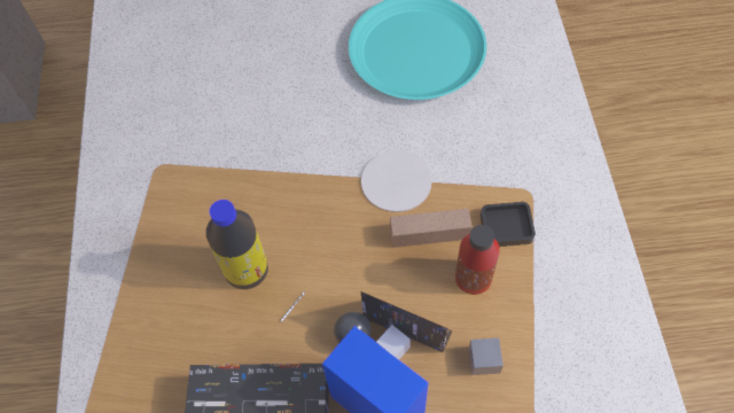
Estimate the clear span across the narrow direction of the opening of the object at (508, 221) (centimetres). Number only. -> 5.1
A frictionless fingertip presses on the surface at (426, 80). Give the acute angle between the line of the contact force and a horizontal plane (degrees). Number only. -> 90
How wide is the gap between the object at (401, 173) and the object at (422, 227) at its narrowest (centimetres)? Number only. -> 2.6
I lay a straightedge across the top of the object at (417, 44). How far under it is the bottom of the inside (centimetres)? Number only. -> 1.6
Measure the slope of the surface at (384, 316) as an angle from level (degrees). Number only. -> 90
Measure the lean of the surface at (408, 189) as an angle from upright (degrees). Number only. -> 90
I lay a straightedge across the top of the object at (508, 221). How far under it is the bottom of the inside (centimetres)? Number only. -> 1.1
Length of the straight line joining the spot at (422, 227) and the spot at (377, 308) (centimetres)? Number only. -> 14.1
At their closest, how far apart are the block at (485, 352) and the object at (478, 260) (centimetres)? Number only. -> 7.3
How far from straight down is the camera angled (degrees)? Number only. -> 30
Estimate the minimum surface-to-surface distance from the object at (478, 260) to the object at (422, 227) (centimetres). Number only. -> 3.3
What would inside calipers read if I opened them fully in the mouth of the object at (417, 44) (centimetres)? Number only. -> 21.3
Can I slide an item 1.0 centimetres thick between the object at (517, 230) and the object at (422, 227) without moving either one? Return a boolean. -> True
